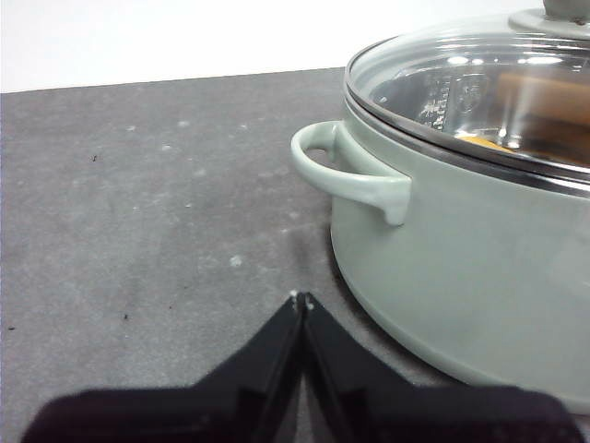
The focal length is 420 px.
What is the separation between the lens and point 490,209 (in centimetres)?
16.0

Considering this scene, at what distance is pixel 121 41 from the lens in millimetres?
652

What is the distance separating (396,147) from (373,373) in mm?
120

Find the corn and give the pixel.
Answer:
(483,143)

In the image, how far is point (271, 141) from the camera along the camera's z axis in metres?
0.50

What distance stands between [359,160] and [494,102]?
0.18m

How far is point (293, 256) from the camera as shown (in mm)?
325

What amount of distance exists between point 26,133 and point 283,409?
57.6 cm

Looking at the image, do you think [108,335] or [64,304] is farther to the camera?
[64,304]

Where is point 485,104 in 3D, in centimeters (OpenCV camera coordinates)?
(14.0, -8.9, 32.0)

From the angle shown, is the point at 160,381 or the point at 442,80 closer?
the point at 160,381

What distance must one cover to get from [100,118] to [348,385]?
0.58 metres

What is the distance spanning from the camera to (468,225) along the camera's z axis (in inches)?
6.65

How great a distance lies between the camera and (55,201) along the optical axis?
1.299 ft

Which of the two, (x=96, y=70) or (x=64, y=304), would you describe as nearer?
(x=64, y=304)

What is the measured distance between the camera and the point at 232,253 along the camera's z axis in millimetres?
329

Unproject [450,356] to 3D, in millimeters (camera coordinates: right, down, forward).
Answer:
(73, 66, 207)

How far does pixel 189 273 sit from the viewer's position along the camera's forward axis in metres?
0.31
